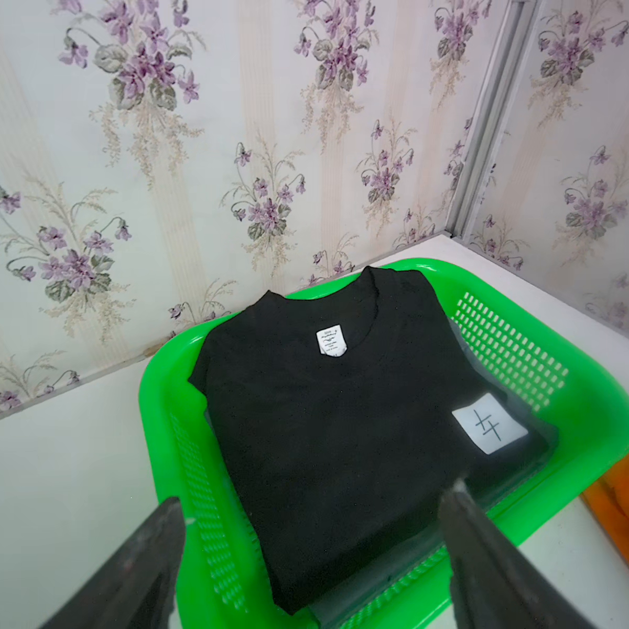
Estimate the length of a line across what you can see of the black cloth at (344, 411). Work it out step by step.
Actual size ≈ 26.5 cm
Opposite edges: (232, 482), (456, 341)
Apparent size = sqrt((456 - 232)^2 + (482 - 341)^2) = 265 px
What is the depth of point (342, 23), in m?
0.41
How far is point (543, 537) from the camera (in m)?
0.31
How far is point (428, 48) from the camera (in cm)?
49.7
